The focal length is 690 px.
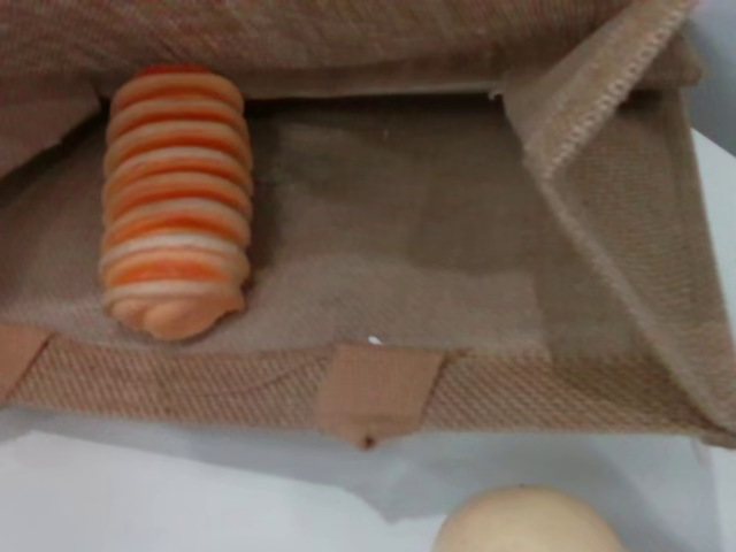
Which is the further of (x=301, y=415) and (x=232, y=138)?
(x=232, y=138)

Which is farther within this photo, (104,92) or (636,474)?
(104,92)

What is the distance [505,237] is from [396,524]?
0.117m

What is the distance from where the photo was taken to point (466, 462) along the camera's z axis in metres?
0.249

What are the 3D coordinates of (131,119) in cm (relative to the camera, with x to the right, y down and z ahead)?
(-10.2, -6.6, 29.3)

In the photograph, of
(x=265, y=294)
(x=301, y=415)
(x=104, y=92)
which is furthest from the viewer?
(x=104, y=92)

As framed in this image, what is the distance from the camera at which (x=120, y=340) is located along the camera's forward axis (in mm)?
271

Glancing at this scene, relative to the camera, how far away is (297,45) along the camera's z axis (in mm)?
296

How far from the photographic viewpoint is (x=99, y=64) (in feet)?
1.029

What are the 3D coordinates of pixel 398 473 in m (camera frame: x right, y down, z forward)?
(0.008, 0.070, 0.249)

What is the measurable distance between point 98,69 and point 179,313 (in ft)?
0.434

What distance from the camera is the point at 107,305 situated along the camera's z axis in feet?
0.860

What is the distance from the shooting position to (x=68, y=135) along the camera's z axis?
0.348 metres

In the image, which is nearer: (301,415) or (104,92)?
(301,415)

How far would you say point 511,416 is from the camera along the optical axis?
21.0 centimetres

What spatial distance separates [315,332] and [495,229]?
85 mm

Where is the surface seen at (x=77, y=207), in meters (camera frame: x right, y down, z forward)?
(-0.136, -0.032, 0.319)

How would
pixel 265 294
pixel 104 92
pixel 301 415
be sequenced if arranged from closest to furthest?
pixel 301 415, pixel 265 294, pixel 104 92

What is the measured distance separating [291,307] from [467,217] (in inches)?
3.24

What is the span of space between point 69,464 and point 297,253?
0.382 feet

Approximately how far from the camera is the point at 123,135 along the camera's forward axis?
292 millimetres

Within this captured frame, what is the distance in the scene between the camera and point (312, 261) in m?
0.285

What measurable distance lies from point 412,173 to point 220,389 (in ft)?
0.423
